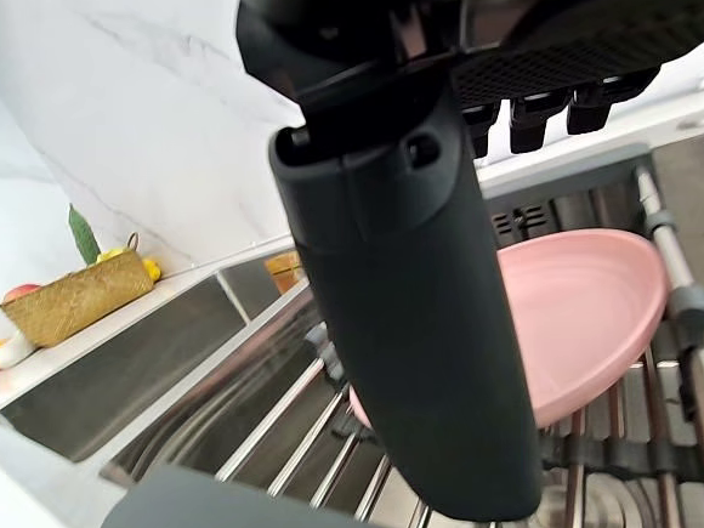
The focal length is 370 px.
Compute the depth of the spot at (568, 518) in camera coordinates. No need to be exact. About 14 cm from the camera.
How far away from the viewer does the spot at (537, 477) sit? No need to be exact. Estimated at 7 cm.
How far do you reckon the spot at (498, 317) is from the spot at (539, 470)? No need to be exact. Straight line: 3 cm.
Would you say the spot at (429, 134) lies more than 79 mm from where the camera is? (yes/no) no
